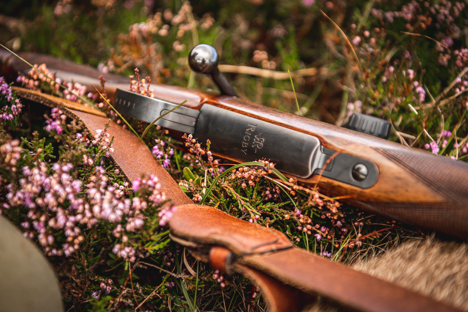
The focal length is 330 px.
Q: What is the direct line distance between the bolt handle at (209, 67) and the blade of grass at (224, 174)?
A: ~0.068 m
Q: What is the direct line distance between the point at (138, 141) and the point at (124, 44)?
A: ~0.136 m
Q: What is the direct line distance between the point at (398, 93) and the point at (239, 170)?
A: ~0.141 m
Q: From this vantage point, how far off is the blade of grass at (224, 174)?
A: ~0.187 m
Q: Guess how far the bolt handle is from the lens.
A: ~0.202 m
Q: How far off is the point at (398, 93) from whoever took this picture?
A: ~0.241 m
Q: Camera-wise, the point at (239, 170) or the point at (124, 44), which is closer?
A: the point at (239, 170)
